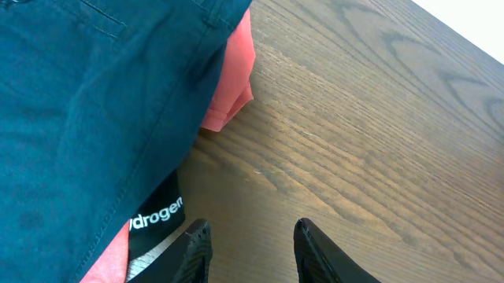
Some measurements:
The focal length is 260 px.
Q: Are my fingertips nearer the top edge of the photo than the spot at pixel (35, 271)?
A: yes
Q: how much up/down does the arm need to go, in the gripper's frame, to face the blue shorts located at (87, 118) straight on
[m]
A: 0.015 up
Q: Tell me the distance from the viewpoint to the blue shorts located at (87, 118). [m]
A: 0.162
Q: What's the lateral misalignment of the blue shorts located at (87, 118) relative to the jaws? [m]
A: 0.106 left
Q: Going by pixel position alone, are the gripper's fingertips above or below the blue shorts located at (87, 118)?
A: below
